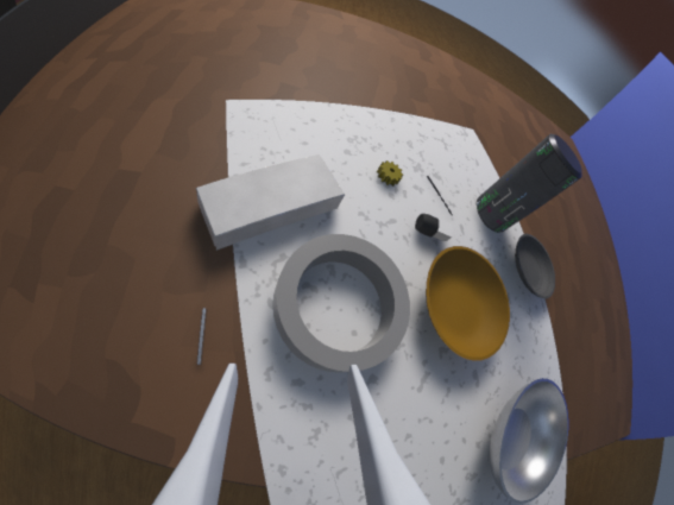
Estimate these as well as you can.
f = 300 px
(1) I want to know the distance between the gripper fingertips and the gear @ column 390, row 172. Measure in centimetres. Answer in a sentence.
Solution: The gap between the jaw tips and the gear @ column 390, row 172 is about 22.7 centimetres.
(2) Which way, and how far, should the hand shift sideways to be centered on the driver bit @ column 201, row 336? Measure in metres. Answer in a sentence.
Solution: The lateral shift required before the jaws line up with the driver bit @ column 201, row 336 is 0.066 metres to the left.
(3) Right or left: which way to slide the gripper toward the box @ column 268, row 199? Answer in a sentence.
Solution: To grasp the box @ column 268, row 199, the jaws have to slide left.
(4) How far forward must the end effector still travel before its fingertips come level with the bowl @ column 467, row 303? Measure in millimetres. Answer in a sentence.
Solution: Counting only the direction the gripper points, the bowl @ column 467, row 303 is ahead of the jaw tips by 111 millimetres.
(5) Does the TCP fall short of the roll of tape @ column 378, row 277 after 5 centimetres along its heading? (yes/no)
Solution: Yes
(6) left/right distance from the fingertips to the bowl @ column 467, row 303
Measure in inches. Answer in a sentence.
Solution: Taken left-right from the claw, the bowl @ column 467, row 303 is located 6.6 inches to the right.
